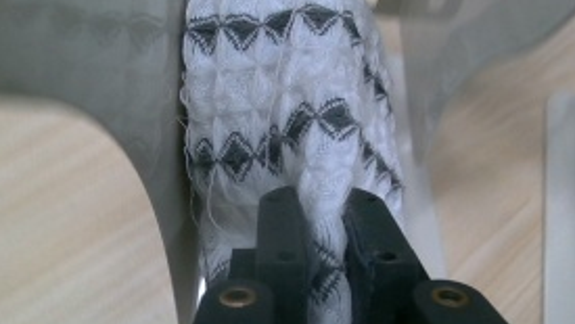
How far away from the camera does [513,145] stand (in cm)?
18.6

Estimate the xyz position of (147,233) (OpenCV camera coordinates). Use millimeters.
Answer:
(-49, 25, 157)

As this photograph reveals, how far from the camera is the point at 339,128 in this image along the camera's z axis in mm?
99

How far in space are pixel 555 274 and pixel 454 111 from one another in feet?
0.245

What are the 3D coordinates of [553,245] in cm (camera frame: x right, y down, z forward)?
(9.5, 3.0, 16.2)

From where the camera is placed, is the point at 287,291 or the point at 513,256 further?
the point at 513,256

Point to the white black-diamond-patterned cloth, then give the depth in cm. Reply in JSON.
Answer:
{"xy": [291, 103], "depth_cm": 10.6}

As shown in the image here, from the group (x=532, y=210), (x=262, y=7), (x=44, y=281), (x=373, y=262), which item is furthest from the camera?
(x=532, y=210)

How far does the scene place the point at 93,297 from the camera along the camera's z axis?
0.469 feet

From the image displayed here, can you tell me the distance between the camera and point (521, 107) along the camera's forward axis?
19.7cm

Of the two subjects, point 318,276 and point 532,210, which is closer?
point 318,276

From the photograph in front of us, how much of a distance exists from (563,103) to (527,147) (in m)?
0.032

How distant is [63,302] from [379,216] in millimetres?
110

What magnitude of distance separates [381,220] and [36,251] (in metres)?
0.123

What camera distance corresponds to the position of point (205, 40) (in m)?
0.119

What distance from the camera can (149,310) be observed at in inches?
5.58

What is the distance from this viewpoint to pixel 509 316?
14.7 cm

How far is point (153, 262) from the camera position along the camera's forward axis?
15.1 centimetres
